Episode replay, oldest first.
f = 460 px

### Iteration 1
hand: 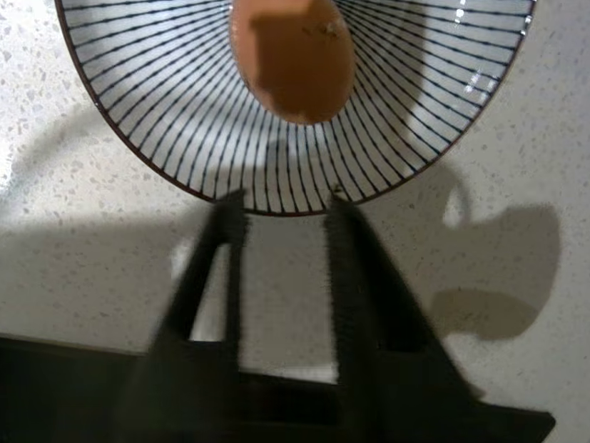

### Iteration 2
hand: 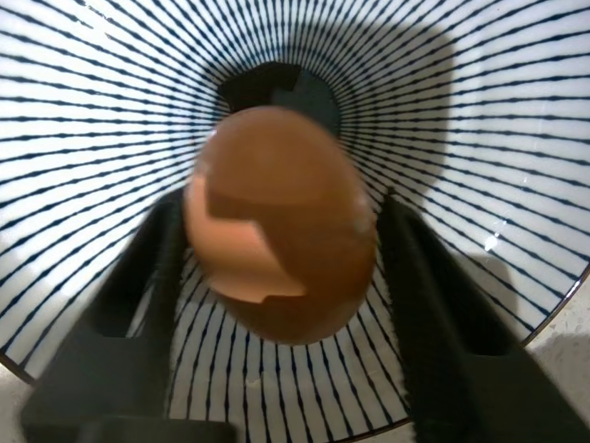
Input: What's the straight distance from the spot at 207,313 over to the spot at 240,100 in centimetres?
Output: 6.4 centimetres.
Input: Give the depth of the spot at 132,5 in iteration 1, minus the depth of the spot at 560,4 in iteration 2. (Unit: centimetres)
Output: 4.7 centimetres.
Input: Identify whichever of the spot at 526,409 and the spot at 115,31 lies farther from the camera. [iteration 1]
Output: The spot at 526,409.
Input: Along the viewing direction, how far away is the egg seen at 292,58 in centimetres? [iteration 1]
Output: 16.1 centimetres.
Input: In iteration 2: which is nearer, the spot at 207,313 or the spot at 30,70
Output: The spot at 30,70.
